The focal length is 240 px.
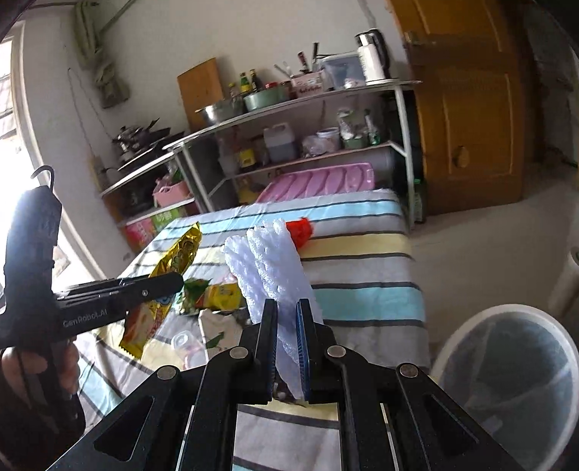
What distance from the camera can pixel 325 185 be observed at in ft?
3.32

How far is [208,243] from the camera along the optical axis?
1.479 feet

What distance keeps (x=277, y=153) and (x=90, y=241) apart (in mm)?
1260

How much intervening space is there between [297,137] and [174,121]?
83.5 cm

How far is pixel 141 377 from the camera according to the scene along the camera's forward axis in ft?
0.68

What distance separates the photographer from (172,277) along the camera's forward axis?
6.94 inches

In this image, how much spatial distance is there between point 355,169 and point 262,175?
0.56 metres

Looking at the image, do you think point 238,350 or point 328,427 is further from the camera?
point 328,427

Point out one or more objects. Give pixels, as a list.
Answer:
- white foam net [274, 267]
- white bin [510, 377]

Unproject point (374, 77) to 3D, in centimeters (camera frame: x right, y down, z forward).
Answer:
(33.6, -62.8, 73.1)

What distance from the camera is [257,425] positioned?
0.15 m

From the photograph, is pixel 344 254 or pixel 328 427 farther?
pixel 344 254

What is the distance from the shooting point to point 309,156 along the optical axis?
4.035 ft

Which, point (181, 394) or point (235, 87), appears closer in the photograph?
point (181, 394)

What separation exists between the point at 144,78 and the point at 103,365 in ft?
5.83

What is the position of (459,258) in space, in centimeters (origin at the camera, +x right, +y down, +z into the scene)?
(75.7, 9.1, 84.1)

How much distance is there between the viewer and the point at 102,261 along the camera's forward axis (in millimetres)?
1127

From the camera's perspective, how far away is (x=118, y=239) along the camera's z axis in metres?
1.26
